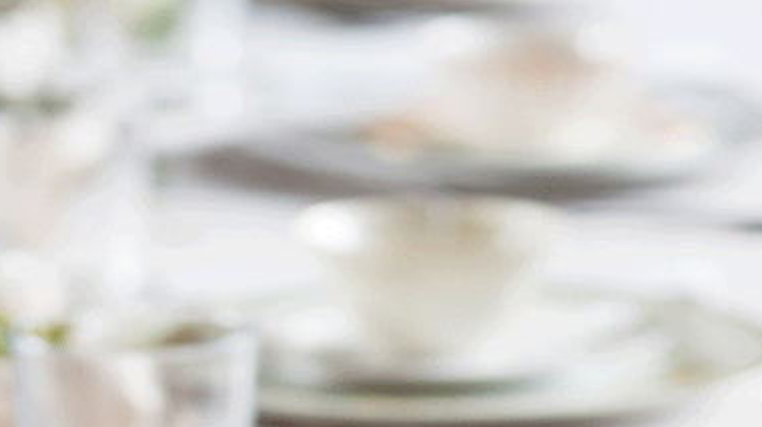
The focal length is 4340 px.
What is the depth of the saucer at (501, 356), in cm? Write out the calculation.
Edge pixels: (263, 349), (651, 328)
Real span ≈ 15.9 cm
Apparent span = √((651 − 263)² + (349 − 328)²) = 389 px
Depth = focal length × real span ÷ apparent span = 4340 × 15.9 ÷ 389 = 177.4 cm
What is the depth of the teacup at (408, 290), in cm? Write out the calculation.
Edge pixels: (296, 231), (552, 231)
Real span ≈ 10.3 cm
Apparent span = 552 − 296 = 256 px
Depth = focal length × real span ÷ apparent span = 4340 × 10.3 ÷ 256 = 174.6 cm
